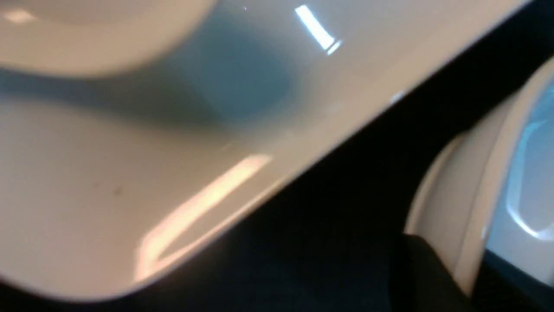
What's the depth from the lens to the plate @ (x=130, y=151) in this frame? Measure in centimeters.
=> About 13.3 centimeters
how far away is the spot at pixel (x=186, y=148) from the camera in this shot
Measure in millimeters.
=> About 137 millimeters
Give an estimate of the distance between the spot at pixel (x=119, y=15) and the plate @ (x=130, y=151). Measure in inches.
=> About 1.7 inches
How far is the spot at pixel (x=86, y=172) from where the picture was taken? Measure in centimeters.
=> About 13.1 centimeters
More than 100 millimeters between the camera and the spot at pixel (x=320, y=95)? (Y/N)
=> Y
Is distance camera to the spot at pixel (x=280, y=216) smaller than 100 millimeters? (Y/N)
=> N
